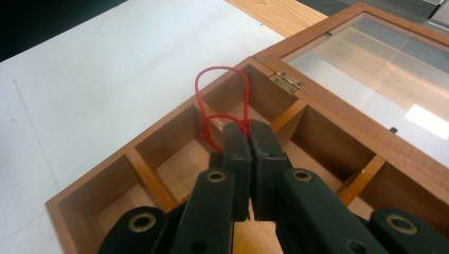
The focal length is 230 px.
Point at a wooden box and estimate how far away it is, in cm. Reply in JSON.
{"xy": [380, 174], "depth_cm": 15.6}
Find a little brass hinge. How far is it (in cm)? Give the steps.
Pixel: (286, 80)
Endpoints: (274, 74), (299, 89)
Size in the image = sqrt((299 - 274)^2 + (89 - 74)^2) = 29 px
True size ≈ 2.4 cm
Distance = focal length * true size / size in the image = 230 * 2.4 / 29 = 19.0 cm
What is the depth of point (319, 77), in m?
0.255
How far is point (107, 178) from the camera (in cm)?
17.1
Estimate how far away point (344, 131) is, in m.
0.161
